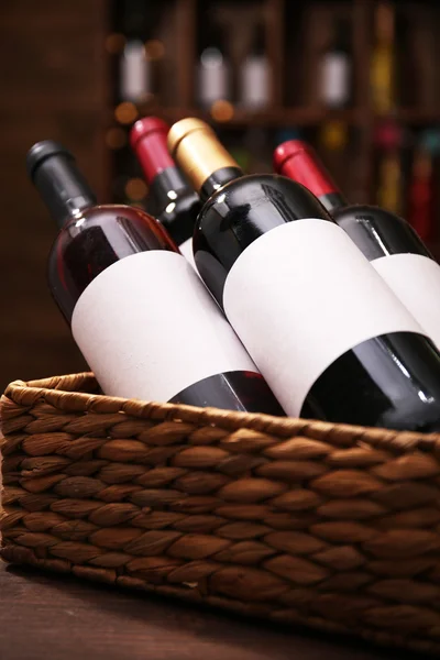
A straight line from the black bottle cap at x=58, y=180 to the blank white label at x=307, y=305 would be 25 cm long.
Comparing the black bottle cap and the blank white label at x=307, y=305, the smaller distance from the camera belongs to the blank white label.
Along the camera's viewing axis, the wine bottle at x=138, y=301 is 69 cm out.
